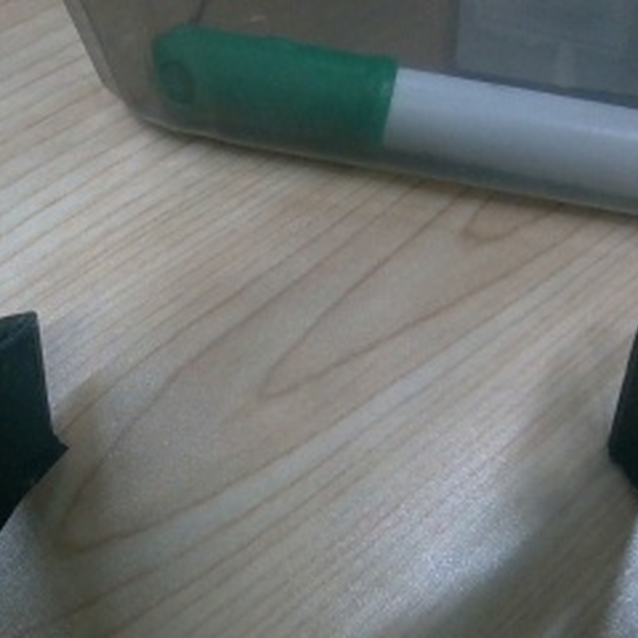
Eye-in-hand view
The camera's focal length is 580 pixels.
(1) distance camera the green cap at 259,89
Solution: About 10.3 centimetres from the camera.
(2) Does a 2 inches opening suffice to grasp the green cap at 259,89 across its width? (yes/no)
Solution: yes
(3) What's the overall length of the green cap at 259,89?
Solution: That's around 4.2 centimetres.
